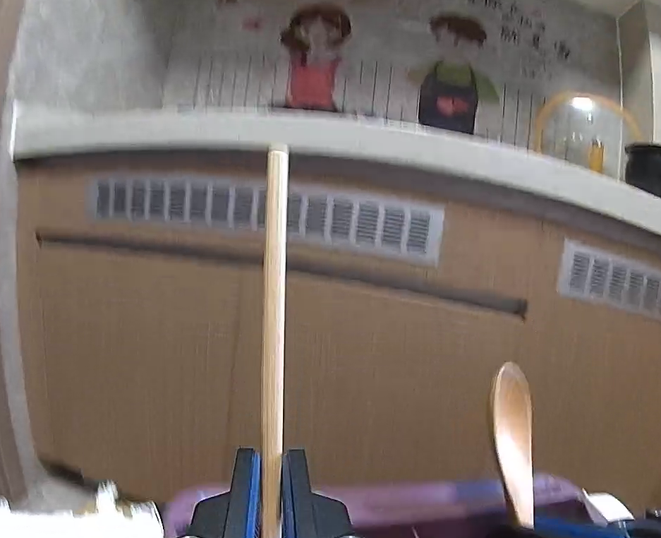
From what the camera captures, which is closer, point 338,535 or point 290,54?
point 338,535

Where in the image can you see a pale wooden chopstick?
(274, 322)

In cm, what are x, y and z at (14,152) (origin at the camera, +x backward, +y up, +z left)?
(-68.4, 26.8, 61.2)

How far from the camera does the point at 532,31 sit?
1.067 metres

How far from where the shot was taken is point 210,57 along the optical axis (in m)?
1.216

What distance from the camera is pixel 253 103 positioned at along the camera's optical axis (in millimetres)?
1220

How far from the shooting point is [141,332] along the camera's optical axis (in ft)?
2.354

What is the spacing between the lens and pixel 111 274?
2.329 feet

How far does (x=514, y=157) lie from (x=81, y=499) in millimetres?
1140

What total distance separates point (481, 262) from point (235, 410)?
474mm

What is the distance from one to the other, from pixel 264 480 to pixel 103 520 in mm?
205

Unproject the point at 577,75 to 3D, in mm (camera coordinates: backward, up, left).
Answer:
(-1065, 612, -748)

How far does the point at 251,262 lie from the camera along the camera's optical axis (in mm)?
673

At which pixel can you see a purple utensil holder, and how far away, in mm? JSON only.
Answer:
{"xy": [460, 498], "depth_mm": 161}

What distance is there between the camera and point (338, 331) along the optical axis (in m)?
0.665

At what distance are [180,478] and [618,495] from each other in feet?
2.920

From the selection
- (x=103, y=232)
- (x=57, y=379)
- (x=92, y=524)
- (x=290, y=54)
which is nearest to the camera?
(x=92, y=524)

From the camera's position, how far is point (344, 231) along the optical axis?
64.5cm

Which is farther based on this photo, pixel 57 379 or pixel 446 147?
pixel 57 379
